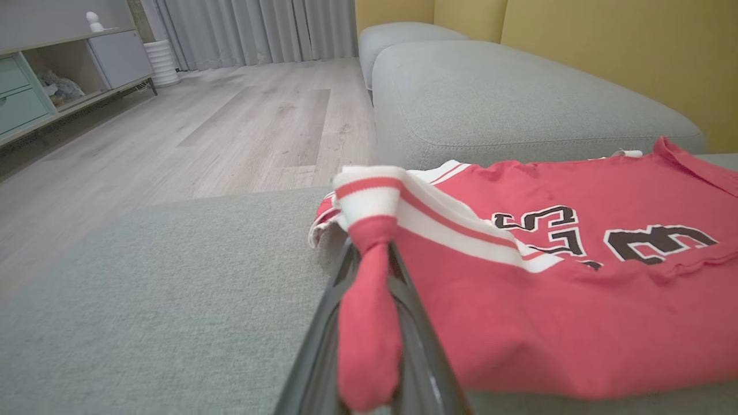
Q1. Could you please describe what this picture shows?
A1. A gripper is holding part of a red and white sports jersey that lies on a grey upholstered seat, with a wooden floor, a cabinet and curtains in the background.

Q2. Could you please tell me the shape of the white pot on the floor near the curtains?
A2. Roughly cylindrical, with ridged sides

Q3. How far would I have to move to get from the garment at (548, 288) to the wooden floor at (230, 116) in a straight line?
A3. 192.2 centimetres.

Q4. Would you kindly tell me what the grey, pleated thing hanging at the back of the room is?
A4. It is a curtain.

